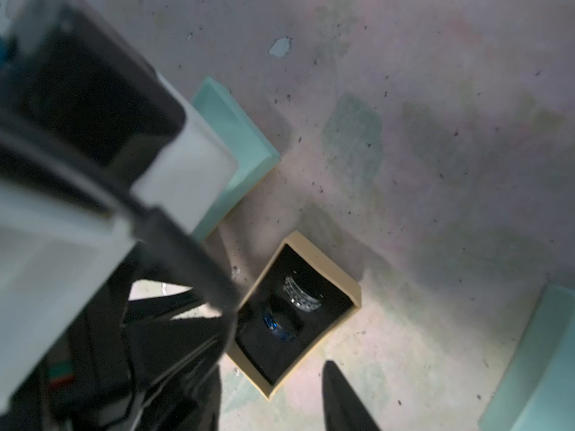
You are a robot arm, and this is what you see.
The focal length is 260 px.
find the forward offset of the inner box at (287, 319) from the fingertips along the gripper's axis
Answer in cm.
5.5 cm
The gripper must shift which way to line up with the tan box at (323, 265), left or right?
Right
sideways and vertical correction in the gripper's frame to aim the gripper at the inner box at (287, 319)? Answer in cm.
1.3 cm right, 3.1 cm down
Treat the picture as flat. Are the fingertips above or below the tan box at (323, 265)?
Below
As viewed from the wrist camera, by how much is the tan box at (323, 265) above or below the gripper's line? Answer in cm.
0.7 cm up
